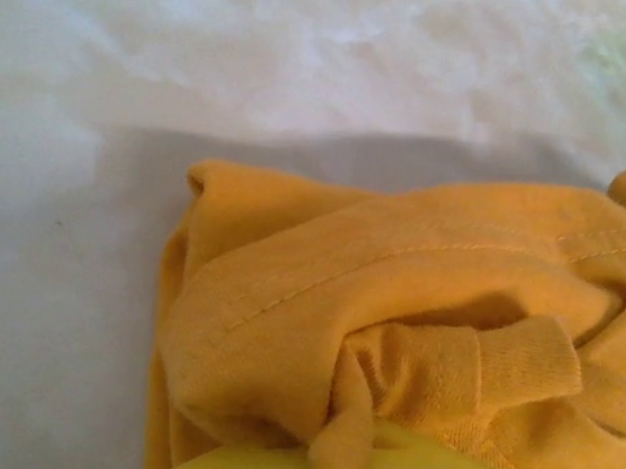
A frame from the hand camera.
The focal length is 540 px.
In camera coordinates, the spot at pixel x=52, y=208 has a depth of 0.10 meters.
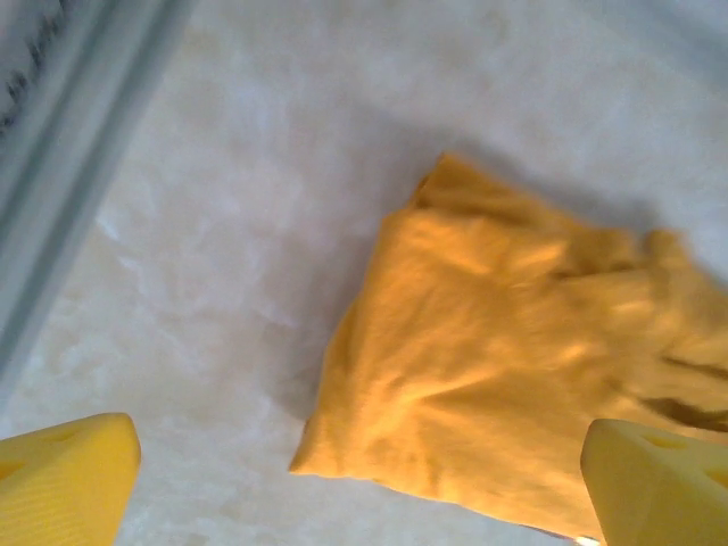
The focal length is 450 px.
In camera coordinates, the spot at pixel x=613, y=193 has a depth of 0.28 meters.
